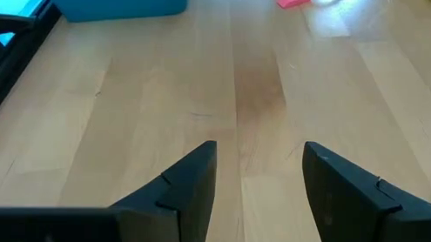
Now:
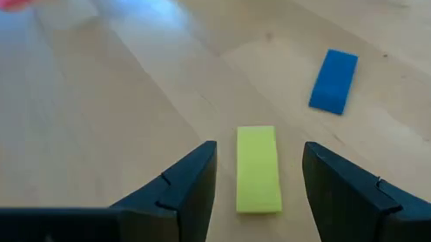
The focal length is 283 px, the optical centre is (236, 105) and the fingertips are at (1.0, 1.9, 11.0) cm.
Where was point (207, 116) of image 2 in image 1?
[426, 148]
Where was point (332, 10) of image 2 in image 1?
out of view
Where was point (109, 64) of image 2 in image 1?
[356, 78]
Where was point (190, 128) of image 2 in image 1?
[411, 151]
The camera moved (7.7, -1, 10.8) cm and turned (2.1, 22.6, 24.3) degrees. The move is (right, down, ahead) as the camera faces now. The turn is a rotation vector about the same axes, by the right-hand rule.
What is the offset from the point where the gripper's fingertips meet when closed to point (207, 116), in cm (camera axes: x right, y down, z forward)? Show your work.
Same point in image 1: (426, 148)
Lens distortion: small
Without the rotation = (426, 148) rotated by (-2.1, -22.6, -24.3) degrees = (298, 103)
Shift in x = 298 − 207 = 91 px
Pixels from centre = 298 − 236 = 62 px
Depth = (focal length × move right − pixels from centre × move ahead) / shift = (283 × 7.7 − 62 × 10.8) / 91 = (2179.1 − 669.6) / 91 = 1509.5 / 91 = 16.6 cm
Right of the camera = (x − centre x) × depth / focal length = (207 − 236) × 16.6 / 283 = -1.7 cm
Down from the camera = (y − centre y) × depth / focal length = (116 − 105) × 16.6 / 283 = 0.6 cm
From the fingertips = (right, down, depth) − fingertips = (-1.7, 0.6, 16.6) − (1.0, 1.9, 11.0) = (-2.7, -1.3, 5.6) cm
Between the fingers? no
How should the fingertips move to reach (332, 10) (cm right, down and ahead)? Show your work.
Same point in image 1: out of view, so can't triangulate
Estimated depth ≈ 23.5 cm
Right of the camera = (x − centre x) × depth / focal length = (332 − 236) × 23.5 / 283 = 8.0 cm
Down from the camera = (y − centre y) × depth / focal length = (10 − 105) × 23.5 / 283 = -7.9 cm
From the fingertips = (right, down, depth) − fingertips = (8.0, -7.9, 23.5) − (1.0, 1.9, 11.0) = (7.0, -9.8, 12.5) cm
Between the fingers? no
